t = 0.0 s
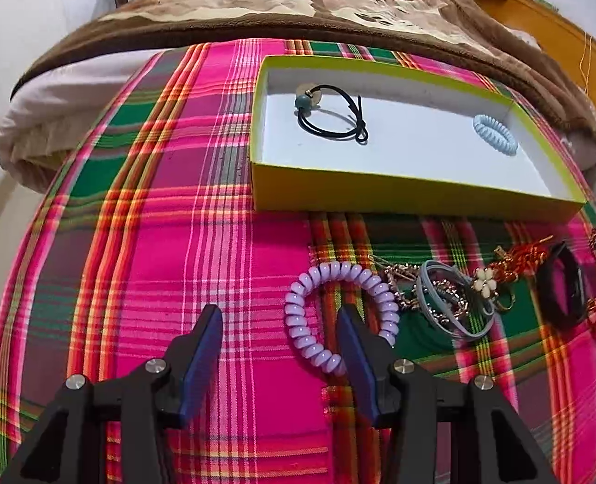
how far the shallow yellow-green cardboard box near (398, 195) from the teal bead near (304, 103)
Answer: 11.0cm
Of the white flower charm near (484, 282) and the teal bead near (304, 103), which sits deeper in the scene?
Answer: the teal bead
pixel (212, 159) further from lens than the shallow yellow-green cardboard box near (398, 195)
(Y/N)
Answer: Y
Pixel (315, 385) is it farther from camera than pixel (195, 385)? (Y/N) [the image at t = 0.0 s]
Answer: Y
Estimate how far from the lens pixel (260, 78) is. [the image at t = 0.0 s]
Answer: 18.2cm
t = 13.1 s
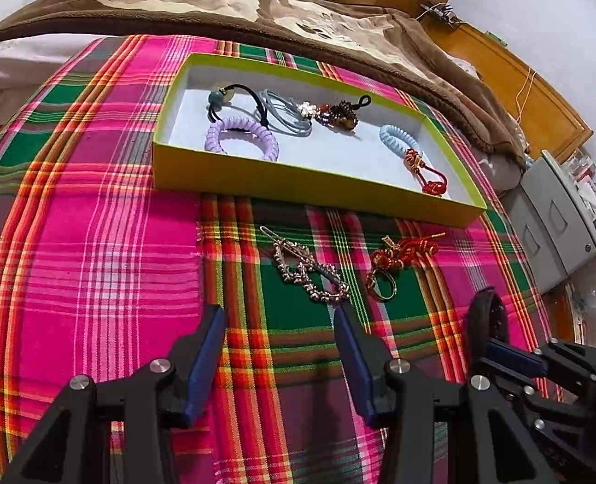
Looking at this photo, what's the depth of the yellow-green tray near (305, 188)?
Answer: 17.2cm
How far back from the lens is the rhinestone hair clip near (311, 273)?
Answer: 16.1cm
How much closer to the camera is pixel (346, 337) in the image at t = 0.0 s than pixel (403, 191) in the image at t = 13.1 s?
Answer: 8.0cm
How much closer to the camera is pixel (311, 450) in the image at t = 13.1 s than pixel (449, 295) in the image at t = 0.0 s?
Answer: 2.1cm
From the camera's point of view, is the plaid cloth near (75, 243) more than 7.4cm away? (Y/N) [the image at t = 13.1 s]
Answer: Y
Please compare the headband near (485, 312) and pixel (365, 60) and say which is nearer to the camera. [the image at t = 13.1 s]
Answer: the headband near (485, 312)
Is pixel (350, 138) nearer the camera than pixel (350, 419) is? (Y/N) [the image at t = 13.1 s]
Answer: N
